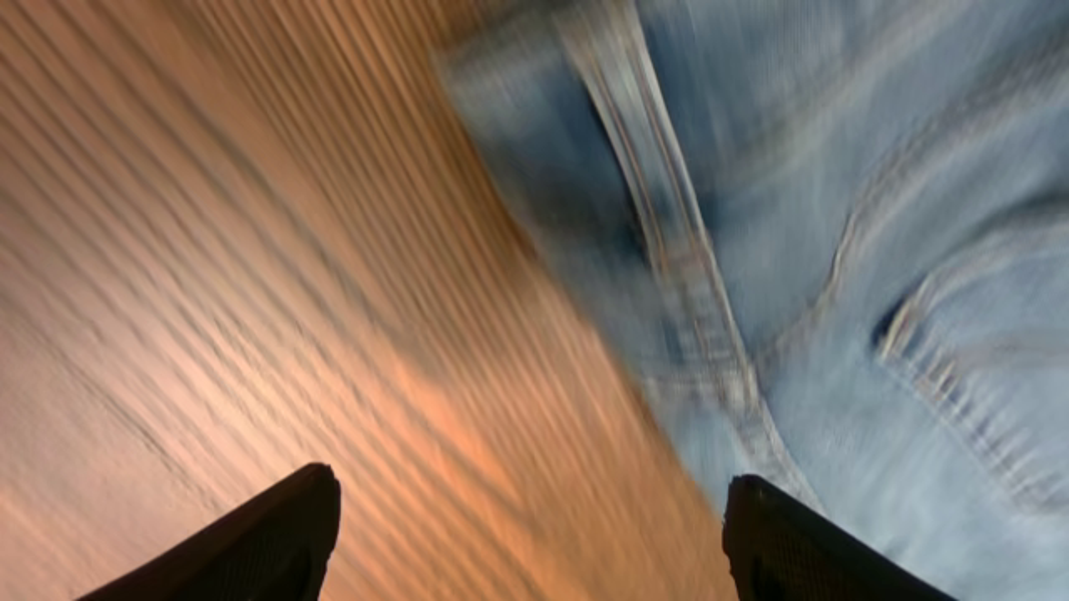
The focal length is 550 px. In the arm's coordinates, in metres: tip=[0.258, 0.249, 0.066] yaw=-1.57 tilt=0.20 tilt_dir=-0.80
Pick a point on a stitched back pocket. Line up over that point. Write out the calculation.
Stitched back pocket: pixel (974, 343)
Where the gripper would land: (498, 335)
Gap right in the image ≈ 0.171 m
Gap up in the image ≈ -0.012 m
Image right, in the arm's axes = (cos(yaw), sin(yaw)) = (cos(-1.57), sin(-1.57)) = (0.001, -1.000)
Image up, in the arm's axes = (-sin(yaw), cos(yaw)) = (1.000, 0.001)
Move = gap right · image right + gap up · image up = 0.171 · (0.001, -1.000) + (-0.012) · (1.000, 0.001) = (-0.012, -0.171) m
Goal = tip + move = (0.258, 0.249) + (-0.012, -0.171) = (0.246, 0.078) m
Length of the move = √((-0.012)² + (-0.171)²) = 0.171 m
Lined up already (within 0.02 m)? 0.171 ≥ 0.02, so no
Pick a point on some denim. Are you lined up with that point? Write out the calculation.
Denim: pixel (777, 164)
Where the gripper would land: (498, 335)
Gap right in the image ≈ 0.084 m
Gap up in the image ≈ 0.050 m
Image right, in the arm's axes = (cos(yaw), sin(yaw)) = (cos(-1.57), sin(-1.57)) = (0.001, -1.000)
Image up, in the arm's axes = (-sin(yaw), cos(yaw)) = (1.000, 0.001)
Move = gap right · image right + gap up · image up = 0.084 · (0.001, -1.000) + 0.050 · (1.000, 0.001) = (0.050, -0.084) m
Goal = tip + move = (0.258, 0.249) + (0.050, -0.084) = (0.308, 0.165) m
Length of the move = √(0.050² + (-0.084)²) = 0.098 m
Lined up (within 0.02 m)? 0.098 ≥ 0.02, so no
